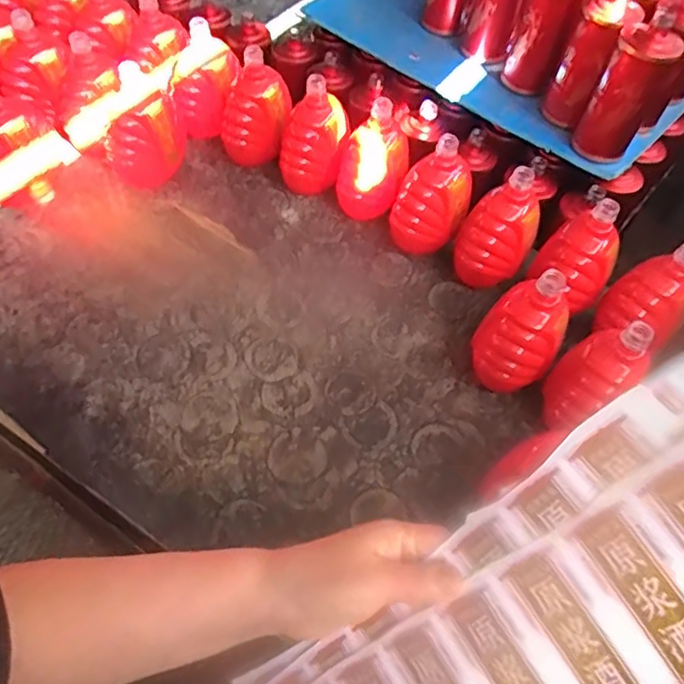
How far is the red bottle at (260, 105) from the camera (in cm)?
88.2
